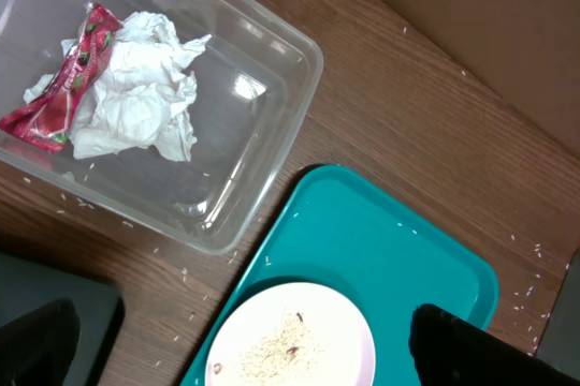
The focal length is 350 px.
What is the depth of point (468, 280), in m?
0.43
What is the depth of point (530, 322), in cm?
46.3
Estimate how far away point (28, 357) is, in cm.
7.5
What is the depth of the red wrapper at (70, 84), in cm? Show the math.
True size: about 12.9 cm
Edge pixels: (25, 140), (121, 23)
Size in the image = sqrt((121 - 25)^2 + (140 - 23)^2) = 151 px
Distance = focal length * true size / size in the image = 350 * 12.9 / 151 = 29.9 cm
